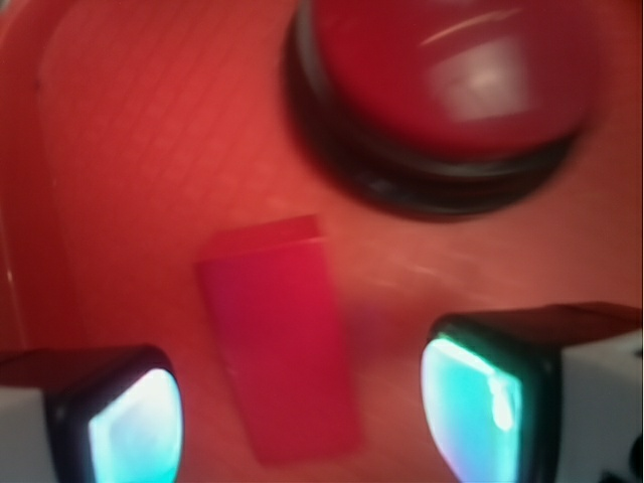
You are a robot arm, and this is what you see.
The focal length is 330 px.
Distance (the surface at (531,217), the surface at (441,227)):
31 mm
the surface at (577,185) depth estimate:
107 mm
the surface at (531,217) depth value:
106 mm
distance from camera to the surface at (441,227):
106 mm
